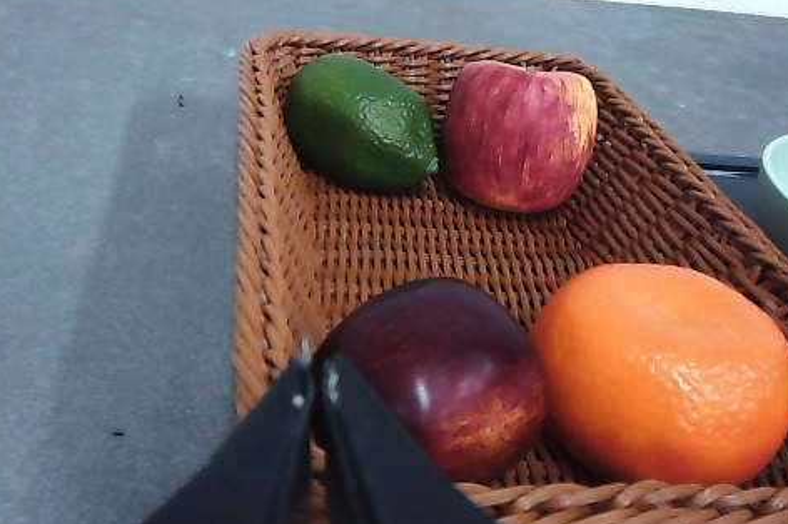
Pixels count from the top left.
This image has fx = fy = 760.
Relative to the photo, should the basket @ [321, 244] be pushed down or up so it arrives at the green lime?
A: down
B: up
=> B: up
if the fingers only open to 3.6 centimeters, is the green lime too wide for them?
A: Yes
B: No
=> A: Yes
